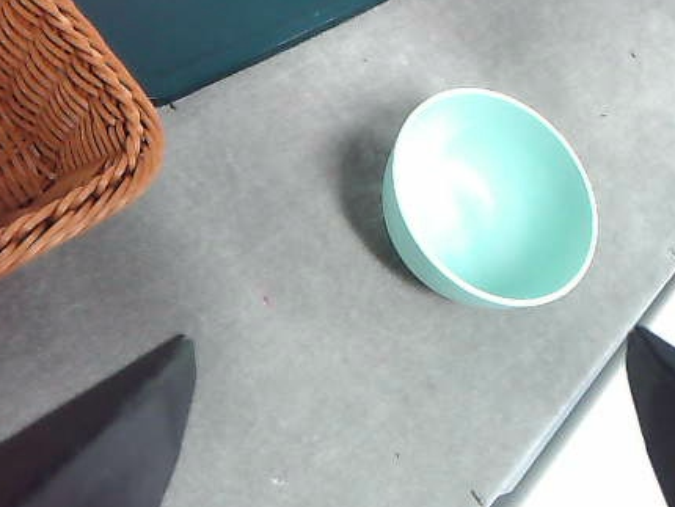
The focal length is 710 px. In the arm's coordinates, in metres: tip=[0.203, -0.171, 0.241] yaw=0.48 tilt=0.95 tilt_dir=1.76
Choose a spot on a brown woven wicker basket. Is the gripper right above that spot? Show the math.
Brown woven wicker basket: pixel (44, 140)
Going straight down, the gripper lands at: (222, 504)
Offset right in the picture ≈ -0.101 m
Offset up in the picture ≈ 0.140 m
Picture right, in the arm's axes = (cos(yaw), sin(yaw)) = (cos(0.48), sin(0.48)) = (0.887, 0.462)
Picture up, in the arm's axes = (-sin(yaw), cos(yaw)) = (-0.462, 0.887)
Move = offset right × picture right + offset up × picture up = -0.101 × (0.887, 0.462) + 0.140 × (-0.462, 0.887) = (-0.154, 0.078) m
New position = tip + move = (0.203, -0.171) + (-0.154, 0.078) = (0.049, -0.093) m
Distance to move = √((-0.154)² + 0.078²) = 0.173 m
Lined up (within 0.02 m)? 0.173 ≥ 0.02, so no
